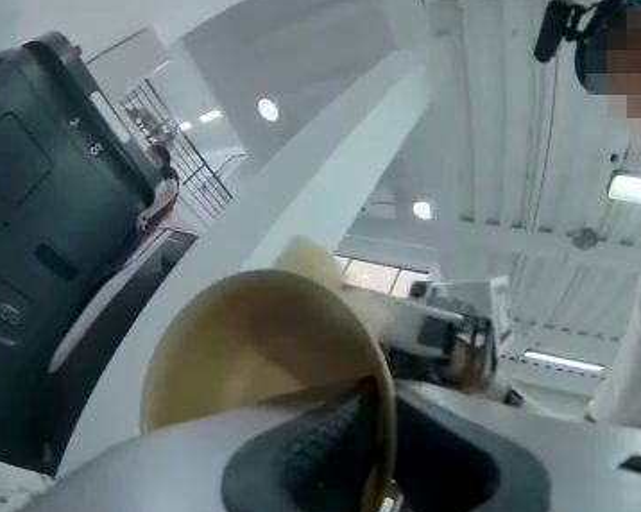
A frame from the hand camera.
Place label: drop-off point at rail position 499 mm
Q: Could you work out the distance between the point at (521, 156) and the tan bowl located at (260, 351)? [meters]
A: 2.04 meters.
Q: Depth order question: does the point at (618, 165) come after the point at (264, 290) going away from the camera?
A: Yep.
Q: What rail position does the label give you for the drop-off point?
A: The label gives a rail position of 499 mm.
Q: camera to the tan bowl located at (260, 351) distance pls
[meters]
A: 0.14 meters.
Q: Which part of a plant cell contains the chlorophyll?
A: The chloroplasts
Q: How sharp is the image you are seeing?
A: Somewhat soft and blurry
Q: the depth at the point at (521, 156)? [meters]
A: 1.45 meters.
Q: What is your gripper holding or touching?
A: A tan, bowl-like container
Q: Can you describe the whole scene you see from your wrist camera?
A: A tan, round, hollow container is close to the camera beside dark gripper fingers, in a bright indoor space with a white ceiling and lights. A large dark case-like object stands on the left, with a person and a railing in the background. The view is tilted, and part of another person, with the face pixelated, shows in the upper right corner.
